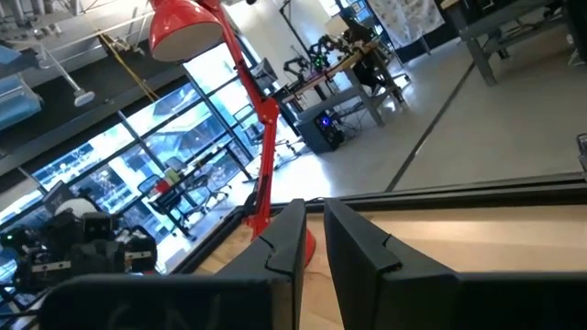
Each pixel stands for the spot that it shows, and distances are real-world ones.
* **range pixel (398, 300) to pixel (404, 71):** 488 centimetres
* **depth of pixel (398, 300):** 5 centimetres
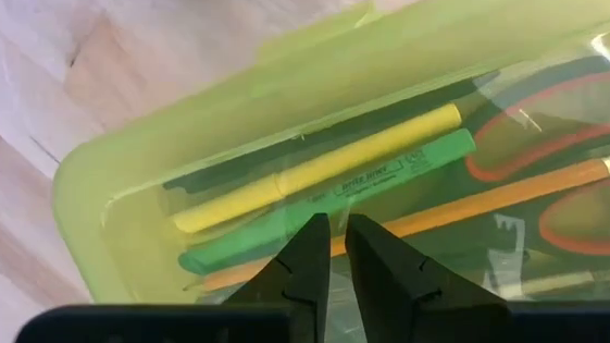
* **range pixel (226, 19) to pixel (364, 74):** 5 centimetres
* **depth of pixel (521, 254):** 12 centimetres
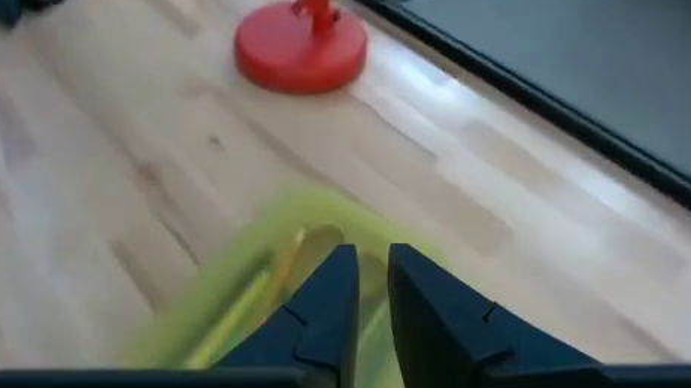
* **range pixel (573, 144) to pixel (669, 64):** 217 centimetres
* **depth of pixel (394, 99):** 52 centimetres
